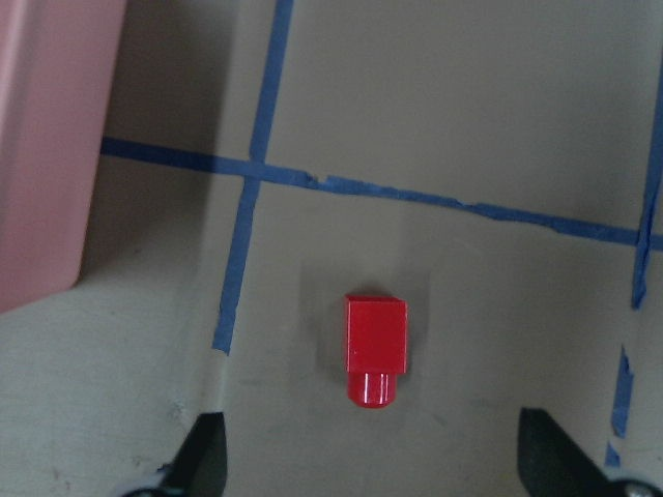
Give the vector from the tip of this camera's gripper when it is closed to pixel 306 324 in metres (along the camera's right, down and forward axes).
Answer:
(-0.029, -0.015, 0.115)

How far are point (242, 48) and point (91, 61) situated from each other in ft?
0.264

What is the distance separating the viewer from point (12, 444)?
26.3 cm

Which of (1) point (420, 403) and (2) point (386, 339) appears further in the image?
(1) point (420, 403)

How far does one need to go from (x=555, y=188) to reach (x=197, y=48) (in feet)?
0.737

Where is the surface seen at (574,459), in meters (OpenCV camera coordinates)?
(0.057, 0.052, 0.115)

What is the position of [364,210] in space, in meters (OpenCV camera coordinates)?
(0.015, -0.020, 0.278)

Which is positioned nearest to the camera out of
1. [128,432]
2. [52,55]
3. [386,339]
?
[52,55]

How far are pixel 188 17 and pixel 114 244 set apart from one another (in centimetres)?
13.6

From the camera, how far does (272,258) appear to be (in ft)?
0.899

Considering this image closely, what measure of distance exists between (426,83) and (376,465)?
224mm

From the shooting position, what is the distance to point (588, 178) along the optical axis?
287 millimetres

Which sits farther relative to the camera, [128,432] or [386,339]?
[128,432]

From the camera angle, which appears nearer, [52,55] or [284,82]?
[52,55]

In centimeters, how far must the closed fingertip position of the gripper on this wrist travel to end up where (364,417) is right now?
12.3

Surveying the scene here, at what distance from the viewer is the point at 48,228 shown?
0.216 metres

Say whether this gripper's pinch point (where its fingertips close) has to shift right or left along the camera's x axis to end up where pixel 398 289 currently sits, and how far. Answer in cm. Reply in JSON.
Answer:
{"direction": "right", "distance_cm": 2.4}

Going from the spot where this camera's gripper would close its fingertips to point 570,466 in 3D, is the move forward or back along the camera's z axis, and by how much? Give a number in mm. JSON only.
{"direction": "back", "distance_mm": 46}

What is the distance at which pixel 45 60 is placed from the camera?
0.624 feet

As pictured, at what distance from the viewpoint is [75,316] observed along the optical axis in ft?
0.873

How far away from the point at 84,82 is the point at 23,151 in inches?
2.46

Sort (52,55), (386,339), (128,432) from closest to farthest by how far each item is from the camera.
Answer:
1. (52,55)
2. (386,339)
3. (128,432)

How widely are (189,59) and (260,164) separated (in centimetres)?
7.2

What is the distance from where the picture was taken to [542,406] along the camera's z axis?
0.283 metres

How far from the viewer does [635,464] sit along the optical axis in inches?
11.27

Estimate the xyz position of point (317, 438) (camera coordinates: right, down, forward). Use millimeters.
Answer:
(-12, 111, 274)

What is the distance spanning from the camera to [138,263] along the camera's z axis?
0.882ft
